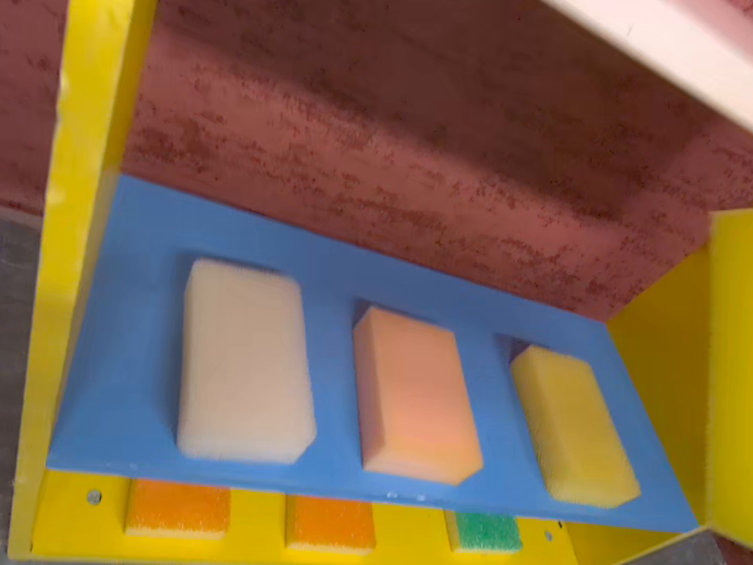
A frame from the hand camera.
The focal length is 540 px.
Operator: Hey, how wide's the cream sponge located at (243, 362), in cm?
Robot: 7.1cm
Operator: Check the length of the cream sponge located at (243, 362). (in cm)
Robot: 11.3cm
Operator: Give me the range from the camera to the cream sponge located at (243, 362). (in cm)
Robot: 30.5cm
